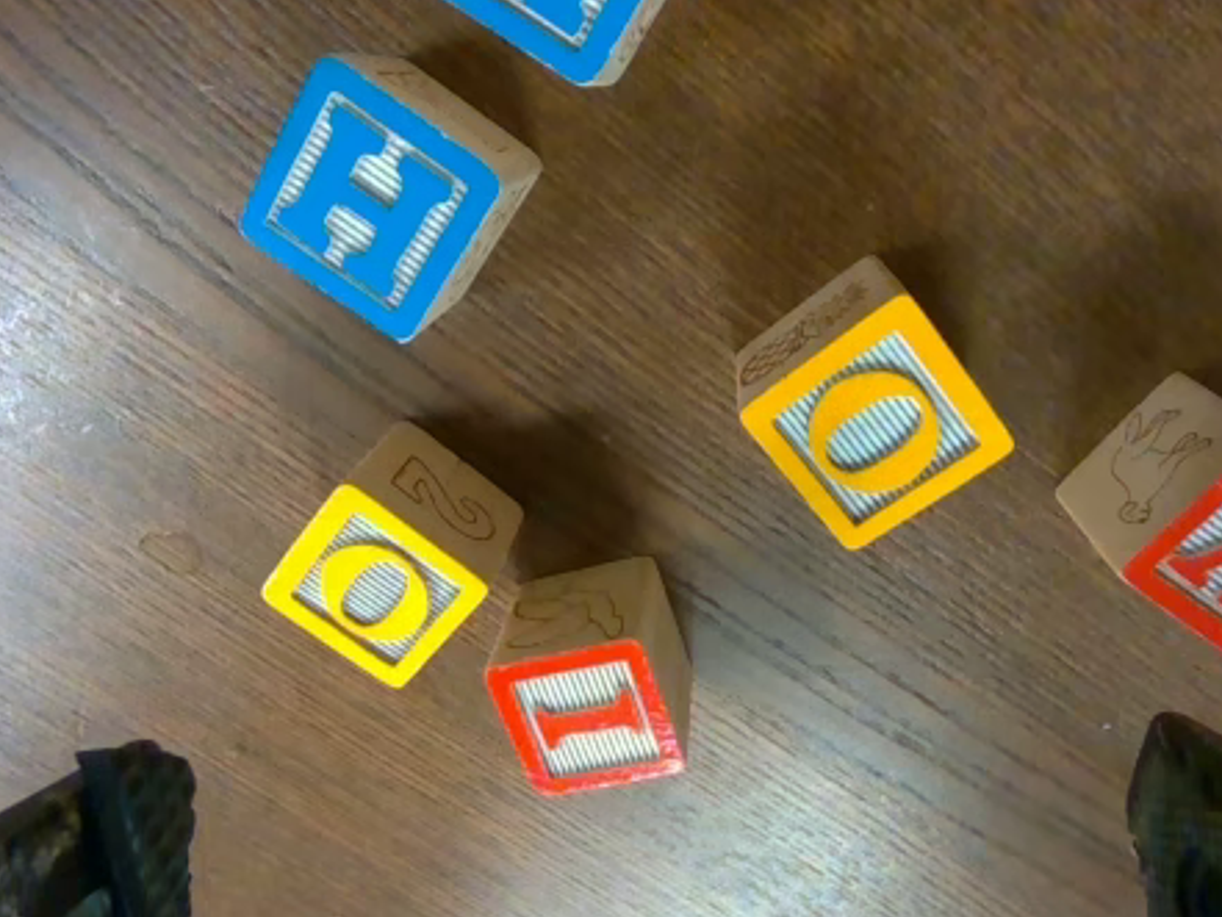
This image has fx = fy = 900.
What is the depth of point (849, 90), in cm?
14.3
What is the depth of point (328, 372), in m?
0.171
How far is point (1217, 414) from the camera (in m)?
0.141
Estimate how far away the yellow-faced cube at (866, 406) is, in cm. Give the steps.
Actual size: about 3.0 cm
Endpoints: (781, 470), (946, 348)
Apparent size = sqrt((946 - 781)^2 + (470 - 348)^2) = 205 px
Depth = focal length * actual size / apparent size = 900 * 3.0 / 205 = 13.2 cm
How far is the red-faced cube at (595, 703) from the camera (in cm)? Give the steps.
Actual size: about 4.1 cm
Endpoints: (566, 573), (613, 784)
Apparent size = sqrt((613 - 566)^2 + (784 - 573)^2) = 216 px
Depth = focal length * actual size / apparent size = 900 * 4.1 / 216 = 17.1 cm
